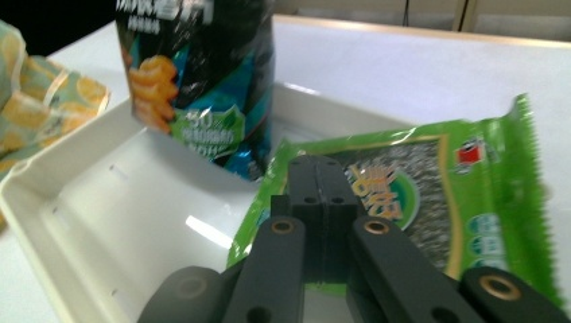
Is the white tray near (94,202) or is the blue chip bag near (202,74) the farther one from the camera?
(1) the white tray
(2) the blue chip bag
1
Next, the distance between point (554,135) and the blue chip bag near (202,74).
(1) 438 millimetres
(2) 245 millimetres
2
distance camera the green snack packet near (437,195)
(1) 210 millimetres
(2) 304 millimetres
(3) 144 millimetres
3
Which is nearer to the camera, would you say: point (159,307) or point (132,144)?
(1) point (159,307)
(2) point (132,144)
1
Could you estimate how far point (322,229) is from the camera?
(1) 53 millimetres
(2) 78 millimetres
2
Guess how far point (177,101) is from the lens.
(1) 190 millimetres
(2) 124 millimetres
1
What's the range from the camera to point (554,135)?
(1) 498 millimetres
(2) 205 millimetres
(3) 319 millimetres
2
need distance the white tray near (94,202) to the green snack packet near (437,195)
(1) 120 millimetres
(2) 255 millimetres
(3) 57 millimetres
2
